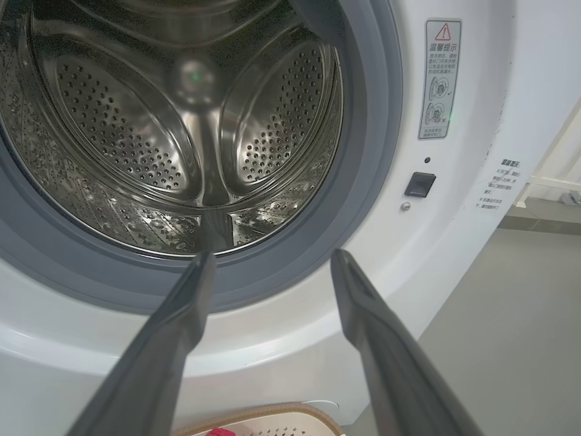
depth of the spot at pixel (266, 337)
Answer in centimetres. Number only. 33.1
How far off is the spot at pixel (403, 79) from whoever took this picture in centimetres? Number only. 21.8
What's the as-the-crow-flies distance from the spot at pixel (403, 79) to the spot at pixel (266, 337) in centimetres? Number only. 28.4
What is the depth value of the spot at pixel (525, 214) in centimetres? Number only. 144.2
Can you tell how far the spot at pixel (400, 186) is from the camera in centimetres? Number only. 26.2
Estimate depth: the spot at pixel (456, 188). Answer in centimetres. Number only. 26.0
